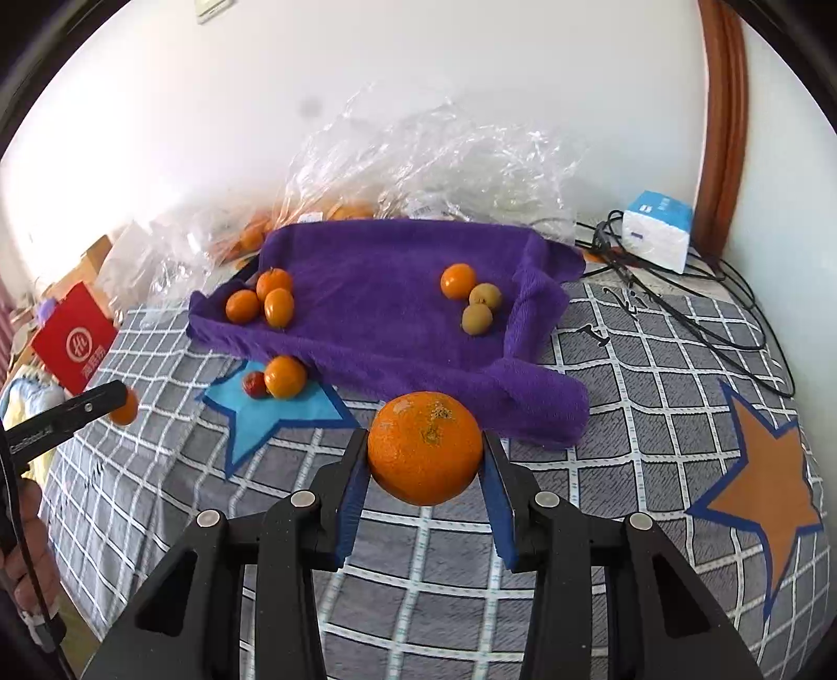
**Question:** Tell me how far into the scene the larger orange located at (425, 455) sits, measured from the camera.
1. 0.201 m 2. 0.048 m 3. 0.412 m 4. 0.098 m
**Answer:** 4.

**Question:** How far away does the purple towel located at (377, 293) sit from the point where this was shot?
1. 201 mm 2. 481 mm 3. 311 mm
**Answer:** 3.

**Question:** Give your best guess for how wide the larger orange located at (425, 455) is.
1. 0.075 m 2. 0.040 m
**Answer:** 2.

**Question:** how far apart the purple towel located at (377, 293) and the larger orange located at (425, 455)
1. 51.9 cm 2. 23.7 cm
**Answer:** 2.

